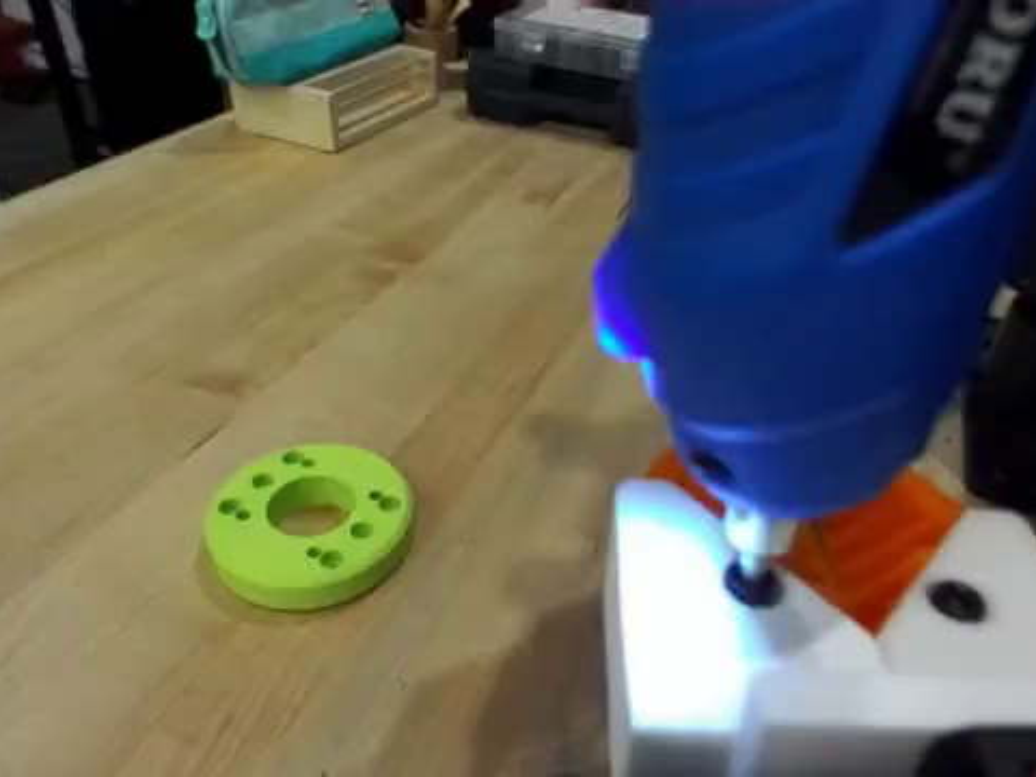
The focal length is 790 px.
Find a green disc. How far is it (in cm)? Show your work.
Pixel: (285, 570)
Endpoints: (206, 527), (411, 527)
Span in pixels = 411 − 206 = 205 px
True span ≈ 8.7 cm
Distance = focal length × true span ÷ span in pixels = 790 × 8.7 ÷ 205 = 33.5 cm
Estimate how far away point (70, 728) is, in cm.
28.5
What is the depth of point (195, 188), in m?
0.644
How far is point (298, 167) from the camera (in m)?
0.697
